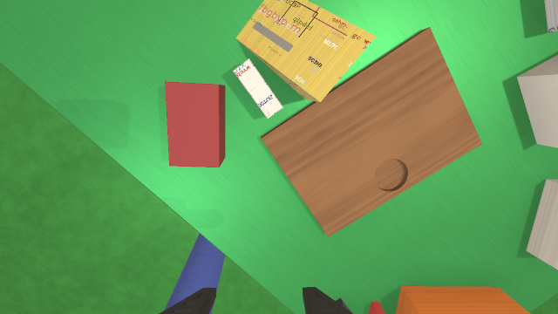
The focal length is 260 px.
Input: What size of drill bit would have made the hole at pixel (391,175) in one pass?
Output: 4 centimetres
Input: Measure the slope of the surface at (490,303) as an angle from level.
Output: 90 degrees
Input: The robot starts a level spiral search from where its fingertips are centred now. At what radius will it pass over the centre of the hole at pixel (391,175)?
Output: 14 centimetres
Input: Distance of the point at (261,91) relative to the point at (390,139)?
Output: 14 centimetres
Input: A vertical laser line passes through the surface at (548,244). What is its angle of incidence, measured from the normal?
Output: 90 degrees
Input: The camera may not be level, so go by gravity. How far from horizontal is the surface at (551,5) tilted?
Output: 90 degrees
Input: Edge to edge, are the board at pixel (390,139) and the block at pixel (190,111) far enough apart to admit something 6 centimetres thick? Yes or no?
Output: no
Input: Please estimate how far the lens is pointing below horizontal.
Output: 76 degrees
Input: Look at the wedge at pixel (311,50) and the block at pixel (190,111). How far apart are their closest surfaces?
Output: 4 centimetres
